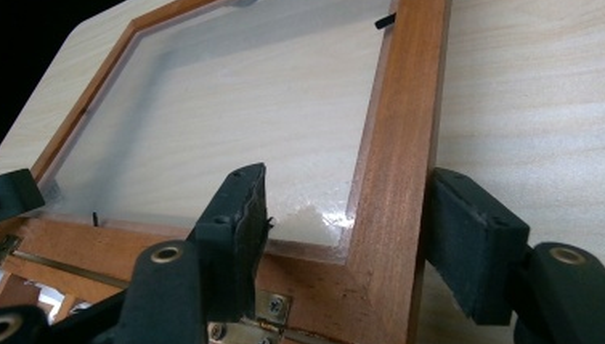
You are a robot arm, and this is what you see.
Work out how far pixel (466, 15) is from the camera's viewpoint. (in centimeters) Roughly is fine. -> 16
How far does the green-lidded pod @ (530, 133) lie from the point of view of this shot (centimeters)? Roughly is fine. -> Not in the image
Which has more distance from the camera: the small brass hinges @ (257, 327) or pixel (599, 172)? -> pixel (599, 172)
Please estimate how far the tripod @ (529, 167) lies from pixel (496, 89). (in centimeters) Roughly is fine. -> No tripod in view
